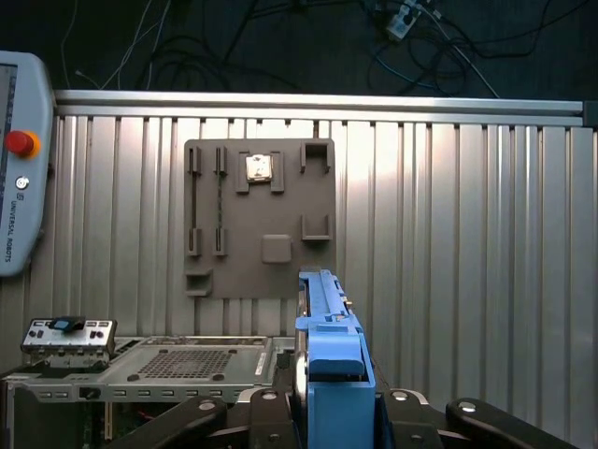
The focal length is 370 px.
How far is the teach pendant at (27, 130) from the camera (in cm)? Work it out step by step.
True size ≈ 27.7 cm
Opposite edges: (27, 53), (27, 263)
Size in pixels = 263 - 53 = 210 px
Distance = focal length · true size / size in pixels = 370 · 27.7 / 210 = 48.8 cm
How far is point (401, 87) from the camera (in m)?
1.368
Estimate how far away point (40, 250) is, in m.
0.510
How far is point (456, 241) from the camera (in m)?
0.516
